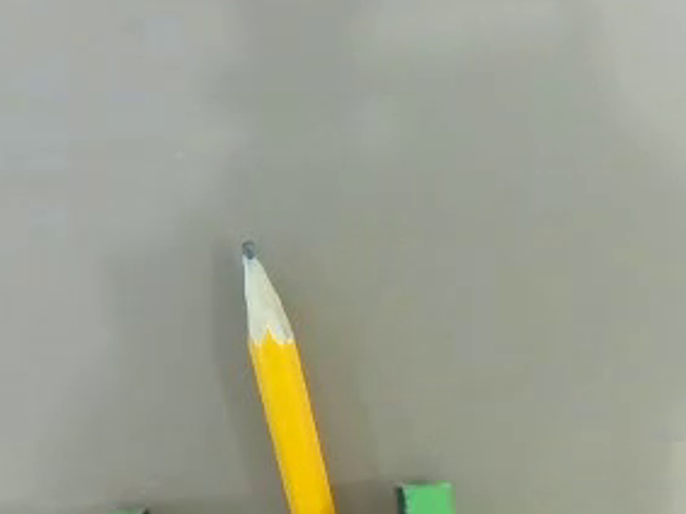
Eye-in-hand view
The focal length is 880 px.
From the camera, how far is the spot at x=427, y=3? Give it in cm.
Its depth is about 14cm.

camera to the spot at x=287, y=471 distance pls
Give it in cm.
About 15cm from the camera.

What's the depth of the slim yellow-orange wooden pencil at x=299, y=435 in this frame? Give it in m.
About 0.15m.

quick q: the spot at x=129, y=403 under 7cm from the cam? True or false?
False.

